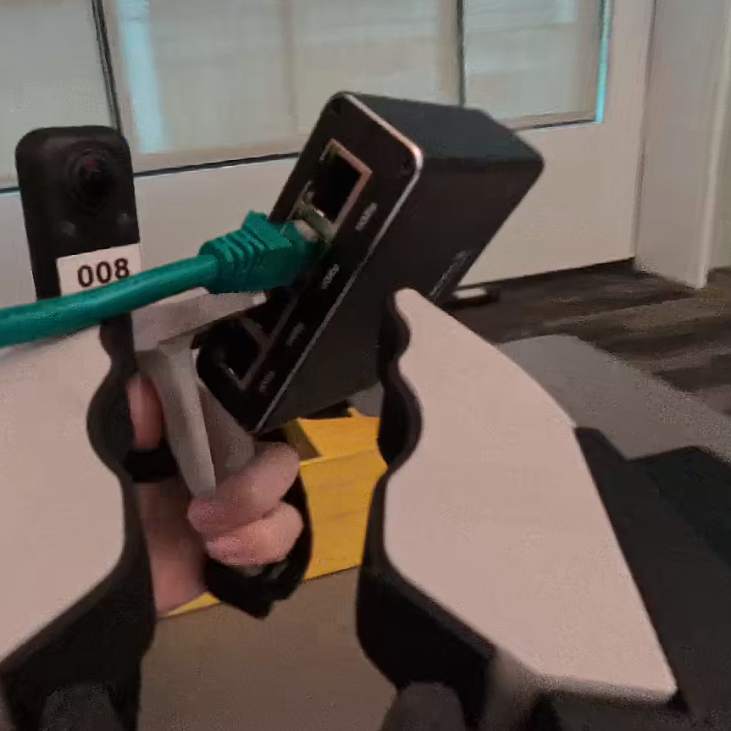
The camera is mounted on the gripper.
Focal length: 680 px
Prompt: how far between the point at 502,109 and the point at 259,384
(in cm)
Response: about 336 cm

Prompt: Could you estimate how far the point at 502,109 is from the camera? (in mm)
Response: about 3239 mm

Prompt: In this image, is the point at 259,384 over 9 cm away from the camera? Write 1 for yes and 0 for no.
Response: 1

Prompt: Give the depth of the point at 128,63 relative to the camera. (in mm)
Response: about 2565 mm

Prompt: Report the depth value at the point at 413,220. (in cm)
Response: about 14 cm

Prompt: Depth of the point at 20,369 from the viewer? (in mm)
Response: about 97 mm

